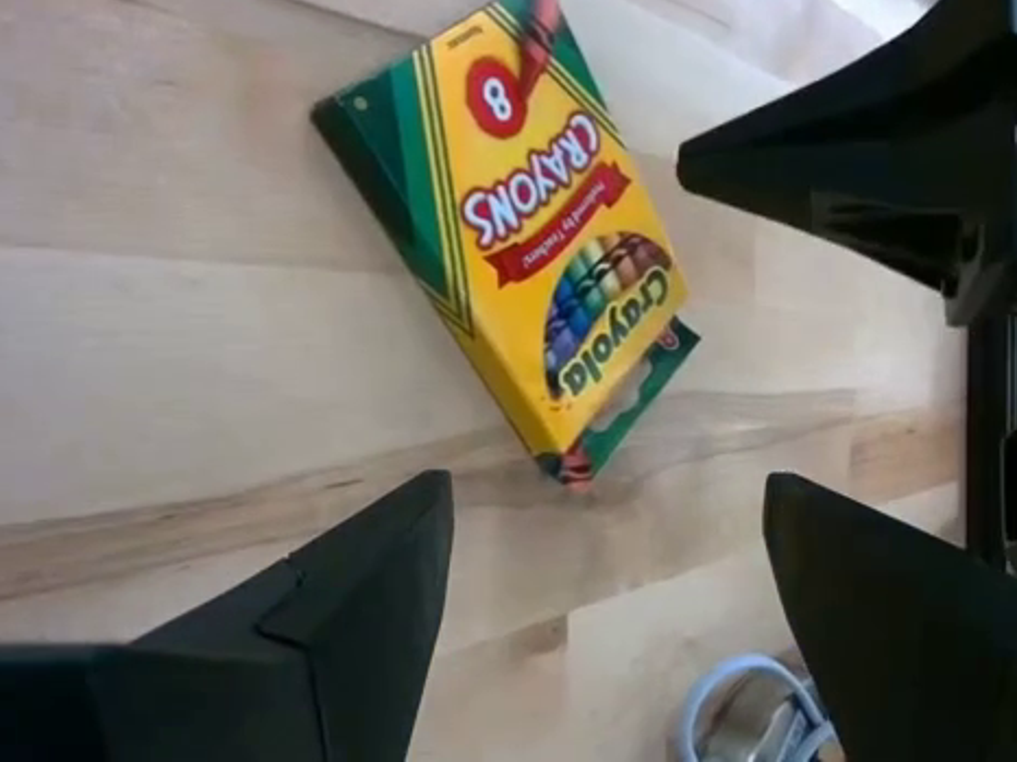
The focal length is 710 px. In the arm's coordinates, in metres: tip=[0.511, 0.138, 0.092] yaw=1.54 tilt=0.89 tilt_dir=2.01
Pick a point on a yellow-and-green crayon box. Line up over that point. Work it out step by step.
Yellow-and-green crayon box: at (537, 225)
Going straight down, the gripper lands at: (372, 466)
Gap right in the picture ≈ 0.036 m
Gap up in the picture ≈ 0.055 m
Picture right, in the arm's axes = (cos(yaw), sin(yaw)) = (cos(1.54), sin(1.54)) = (0.031, 1.000)
Picture up, in the arm's axes = (-sin(yaw), cos(yaw)) = (-1.000, 0.031)
Move = gap right × picture right + gap up × picture up = 0.036 × (0.031, 1.000) + 0.055 × (-1.000, 0.031) = (-0.054, 0.038) m
Goal = tip + move = (0.511, 0.138) + (-0.054, 0.038) = (0.457, 0.176) m
Distance to move = √((-0.054)² + 0.038²) = 0.066 m
Lined up before moving (within 0.02 m)? 0.066 ≥ 0.02, so no
